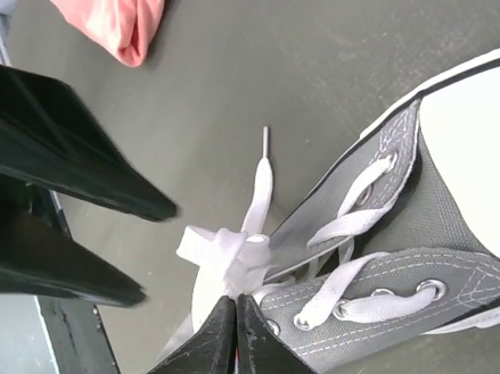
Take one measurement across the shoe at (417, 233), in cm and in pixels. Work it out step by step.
Actual size ≈ 8.9 cm
Endpoints: (376, 121), (454, 331)
Size in the image = √((454 − 376)² + (331 − 121)²) = 224 px
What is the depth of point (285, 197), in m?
0.253
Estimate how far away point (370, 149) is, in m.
0.180
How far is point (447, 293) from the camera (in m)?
0.147
